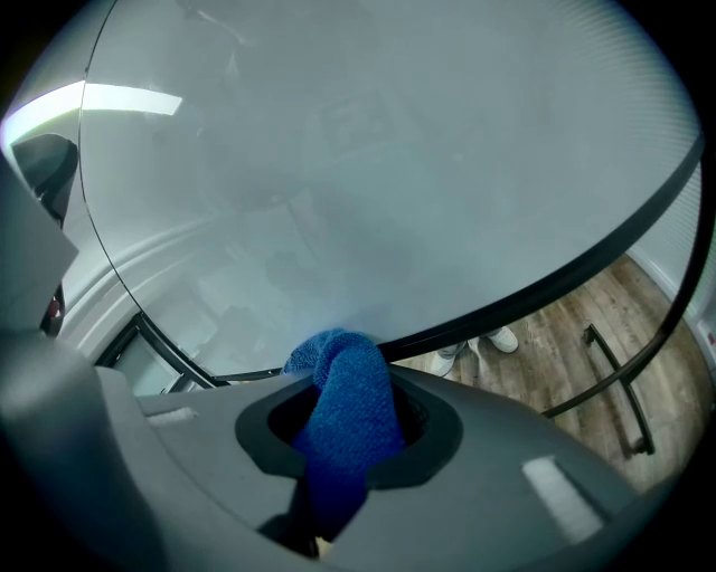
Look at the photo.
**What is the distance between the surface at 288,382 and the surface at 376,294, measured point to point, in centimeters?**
7.1 cm

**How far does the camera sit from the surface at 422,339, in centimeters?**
10.9 cm

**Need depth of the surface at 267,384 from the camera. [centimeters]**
6.7 cm

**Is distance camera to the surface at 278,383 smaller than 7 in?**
yes

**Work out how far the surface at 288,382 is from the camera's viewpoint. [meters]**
0.072 m

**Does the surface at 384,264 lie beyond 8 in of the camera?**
no

